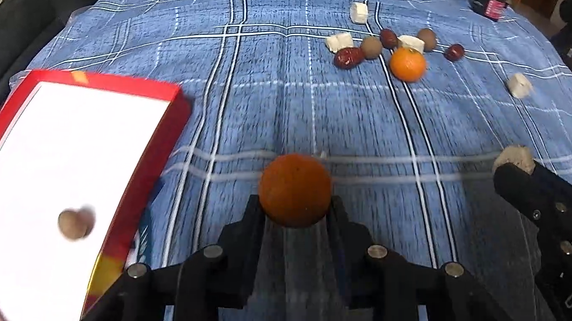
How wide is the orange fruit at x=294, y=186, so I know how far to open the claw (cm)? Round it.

I'd put it at 3 centimetres.

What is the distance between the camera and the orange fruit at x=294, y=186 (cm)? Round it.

Estimated at 10 centimetres.

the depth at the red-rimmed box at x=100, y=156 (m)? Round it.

It's 0.16 metres away.

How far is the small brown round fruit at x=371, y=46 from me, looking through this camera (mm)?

Somewhere near 214 millimetres.

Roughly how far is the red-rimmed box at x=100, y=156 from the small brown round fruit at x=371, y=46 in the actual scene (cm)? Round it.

roughly 24 centimetres

